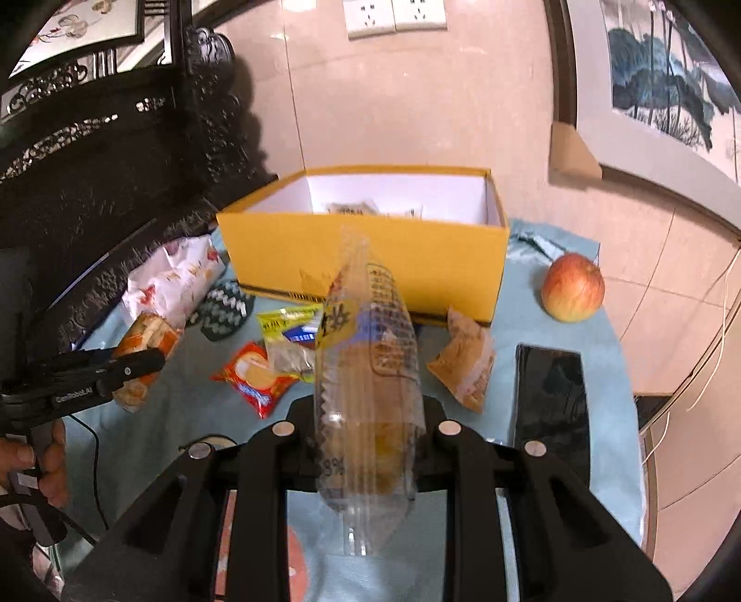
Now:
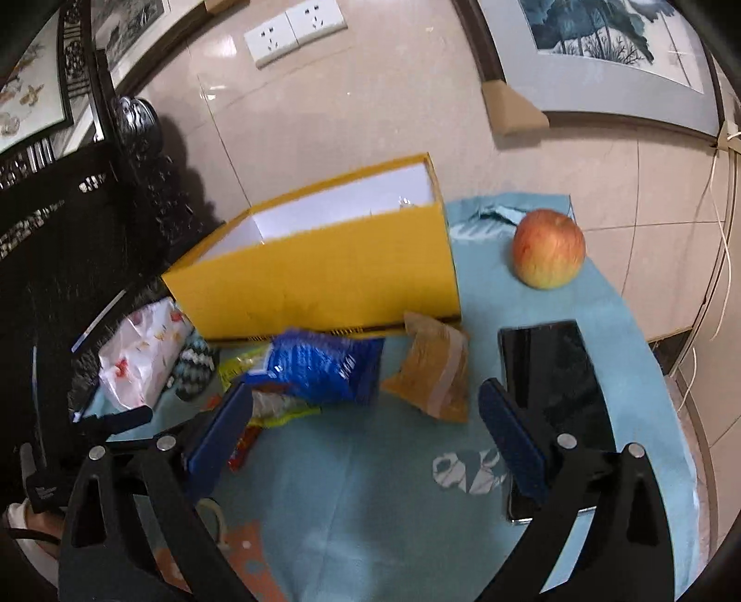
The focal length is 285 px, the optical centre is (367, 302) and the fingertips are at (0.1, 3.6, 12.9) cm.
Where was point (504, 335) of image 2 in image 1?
[522, 350]
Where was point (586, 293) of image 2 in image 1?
[593, 333]
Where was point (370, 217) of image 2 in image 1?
[440, 220]
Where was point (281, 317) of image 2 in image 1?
[327, 282]
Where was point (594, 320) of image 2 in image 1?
[595, 358]
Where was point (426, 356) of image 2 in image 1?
[464, 350]
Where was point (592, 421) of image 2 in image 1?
[575, 438]
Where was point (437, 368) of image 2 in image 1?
[471, 362]
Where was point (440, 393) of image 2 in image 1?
[467, 384]
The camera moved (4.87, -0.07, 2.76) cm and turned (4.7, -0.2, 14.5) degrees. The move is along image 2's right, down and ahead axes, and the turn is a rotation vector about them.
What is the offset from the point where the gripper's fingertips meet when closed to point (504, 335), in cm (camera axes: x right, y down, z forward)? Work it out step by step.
Match in image 1: (522, 350)
Lens distortion: too large to triangulate
Depth ≈ 21.6 cm
Right of the camera ≈ 11.3 cm
Down from the camera ≈ 2.8 cm
From the fingertips = (right, down, depth) − fingertips = (11.3, 2.8, 21.6) − (0.1, 3.6, 12.9) = (11.2, -0.8, 8.7) cm
Would closing now pinch that exact spot? no
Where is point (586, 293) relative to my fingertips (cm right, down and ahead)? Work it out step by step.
Match in image 1: (593, 333)
Lens distortion: too large to triangulate
Depth ≈ 22.1 cm
Right of the camera ≈ 21.6 cm
Down from the camera ≈ -0.9 cm
From the fingertips = (right, down, depth) − fingertips = (21.6, -0.9, 22.1) − (0.1, 3.6, 12.9) = (21.5, -4.5, 9.2) cm
Would closing now pinch that exact spot? no
